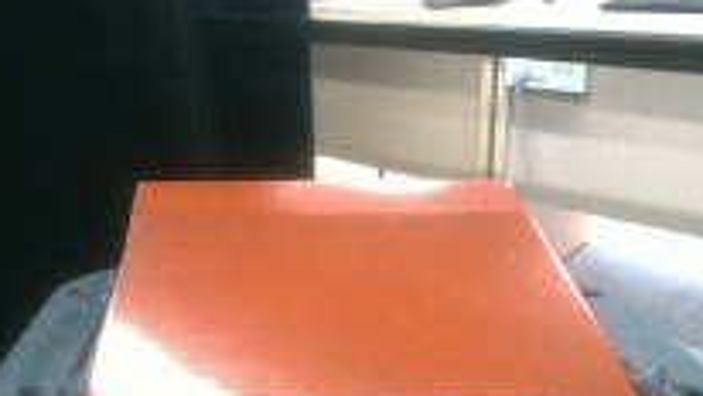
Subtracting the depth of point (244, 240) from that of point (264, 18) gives 1.3 m.
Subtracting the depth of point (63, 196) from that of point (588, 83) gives 0.2 m.
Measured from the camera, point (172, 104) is 1.5 m away.
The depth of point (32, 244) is 1.4 m.
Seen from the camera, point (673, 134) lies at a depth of 1.5 m.
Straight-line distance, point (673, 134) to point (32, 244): 1.3 m.
